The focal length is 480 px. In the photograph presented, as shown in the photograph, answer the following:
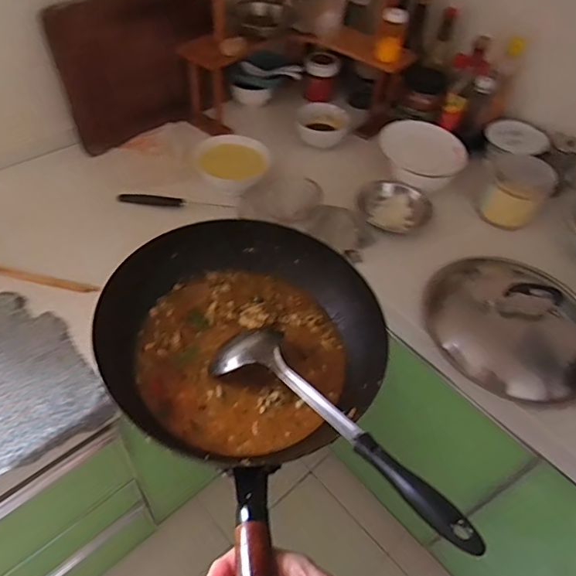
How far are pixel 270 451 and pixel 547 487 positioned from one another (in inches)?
37.84

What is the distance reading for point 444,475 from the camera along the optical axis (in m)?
1.373

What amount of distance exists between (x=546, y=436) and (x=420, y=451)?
76.6 centimetres

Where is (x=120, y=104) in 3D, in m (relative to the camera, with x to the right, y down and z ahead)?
(-0.338, -0.370, 0.970)

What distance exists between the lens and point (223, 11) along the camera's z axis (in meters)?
0.903

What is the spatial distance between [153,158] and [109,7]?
27.0 cm

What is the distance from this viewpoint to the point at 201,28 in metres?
1.166

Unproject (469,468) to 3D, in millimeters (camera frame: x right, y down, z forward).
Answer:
(504, 502, 1337)

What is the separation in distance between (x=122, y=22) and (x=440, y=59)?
670mm

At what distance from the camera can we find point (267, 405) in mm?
510

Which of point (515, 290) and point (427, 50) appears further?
point (427, 50)

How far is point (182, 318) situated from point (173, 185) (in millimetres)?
458

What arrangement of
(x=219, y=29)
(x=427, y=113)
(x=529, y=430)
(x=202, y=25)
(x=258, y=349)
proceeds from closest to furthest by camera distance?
1. (x=258, y=349)
2. (x=529, y=430)
3. (x=219, y=29)
4. (x=427, y=113)
5. (x=202, y=25)

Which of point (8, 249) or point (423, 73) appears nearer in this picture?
point (8, 249)

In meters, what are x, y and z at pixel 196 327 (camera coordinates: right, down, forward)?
(-0.107, 0.046, 0.562)

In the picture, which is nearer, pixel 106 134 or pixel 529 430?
pixel 529 430

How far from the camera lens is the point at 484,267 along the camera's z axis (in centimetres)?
87.2

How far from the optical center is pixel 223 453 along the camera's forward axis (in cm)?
47.5

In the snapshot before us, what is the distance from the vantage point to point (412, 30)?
3.582 feet

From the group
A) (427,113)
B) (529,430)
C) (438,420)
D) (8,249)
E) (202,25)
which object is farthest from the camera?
(438,420)

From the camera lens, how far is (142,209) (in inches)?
35.98

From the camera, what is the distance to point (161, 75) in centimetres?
100.2

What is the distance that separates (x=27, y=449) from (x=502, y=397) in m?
0.658
